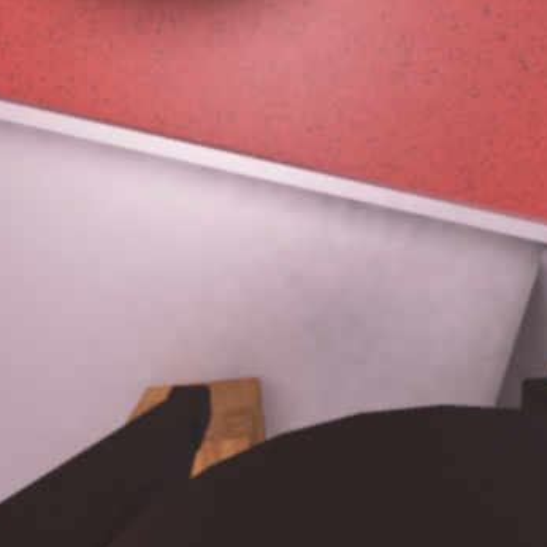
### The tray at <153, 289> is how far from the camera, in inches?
9.4 inches

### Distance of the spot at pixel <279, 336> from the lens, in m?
0.242 meters

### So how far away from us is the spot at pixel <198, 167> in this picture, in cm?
22.5 centimeters

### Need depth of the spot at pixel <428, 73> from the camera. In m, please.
0.213 meters

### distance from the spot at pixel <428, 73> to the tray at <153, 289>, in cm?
14.6 centimeters

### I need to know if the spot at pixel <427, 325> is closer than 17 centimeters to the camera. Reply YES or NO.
NO

